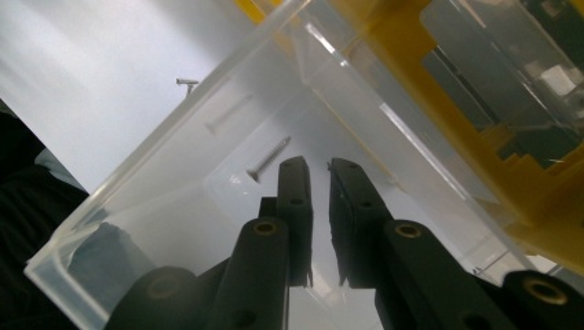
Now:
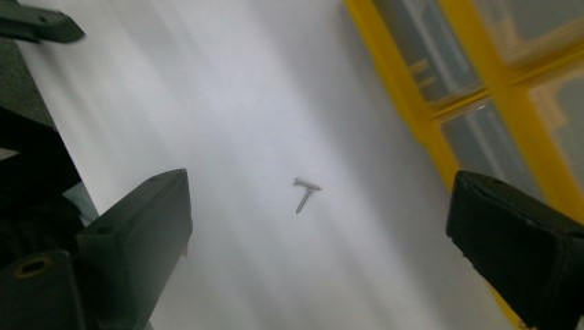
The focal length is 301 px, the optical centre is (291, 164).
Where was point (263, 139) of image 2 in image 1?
[147, 56]
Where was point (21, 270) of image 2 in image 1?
on the gripper
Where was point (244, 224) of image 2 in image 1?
[152, 124]
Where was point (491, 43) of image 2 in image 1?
out of view
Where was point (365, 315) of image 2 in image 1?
[257, 167]
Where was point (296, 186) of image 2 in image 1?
[180, 84]
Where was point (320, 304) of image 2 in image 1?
[223, 168]
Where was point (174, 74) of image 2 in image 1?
[66, 25]
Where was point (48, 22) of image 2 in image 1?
out of view
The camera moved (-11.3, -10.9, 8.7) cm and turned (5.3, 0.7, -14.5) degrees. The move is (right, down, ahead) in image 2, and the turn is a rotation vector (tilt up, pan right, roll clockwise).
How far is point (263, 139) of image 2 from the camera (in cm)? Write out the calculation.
Match in image 1: (147, 56)
Lens distortion: small
Without the rotation = (147, 56) rotated by (-5.3, -0.7, 14.5) degrees = (175, 54)
Parallax in x = 175 - 263 = -88 px
Pixels from centre = 175 - 291 = -116 px
Depth = (focal length · move right - pixels from centre · move ahead) / parallax = (301 · (-11.3) - (-116) · 8.7) / (-88) = (-3401.3 - (-1009.2)) / (-88) = -2392.1 / (-88) = 27.2 cm
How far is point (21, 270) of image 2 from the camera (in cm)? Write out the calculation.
Match in image 1: it moves with the camera, so can't triangulate
Depth by eye ≈ 5.6 cm
